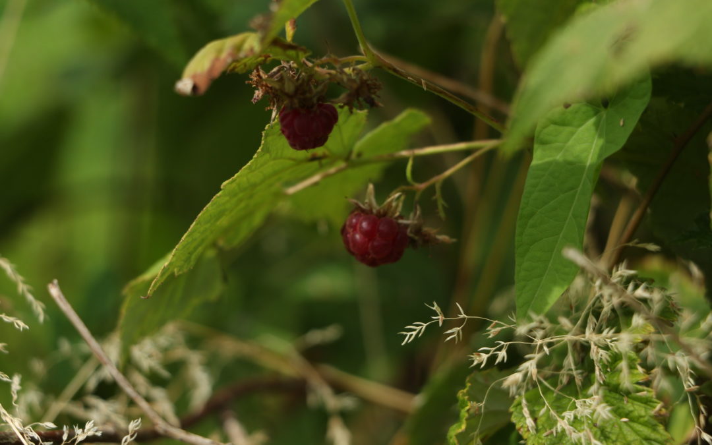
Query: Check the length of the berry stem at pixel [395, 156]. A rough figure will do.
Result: 5 centimetres
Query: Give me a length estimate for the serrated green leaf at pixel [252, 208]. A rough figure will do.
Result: 8 centimetres
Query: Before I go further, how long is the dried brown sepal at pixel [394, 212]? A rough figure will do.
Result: 2 centimetres
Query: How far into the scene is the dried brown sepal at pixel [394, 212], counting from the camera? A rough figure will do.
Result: 22 centimetres
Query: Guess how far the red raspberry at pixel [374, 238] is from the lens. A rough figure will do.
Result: 21 centimetres
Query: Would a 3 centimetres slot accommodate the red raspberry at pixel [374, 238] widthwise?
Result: Yes
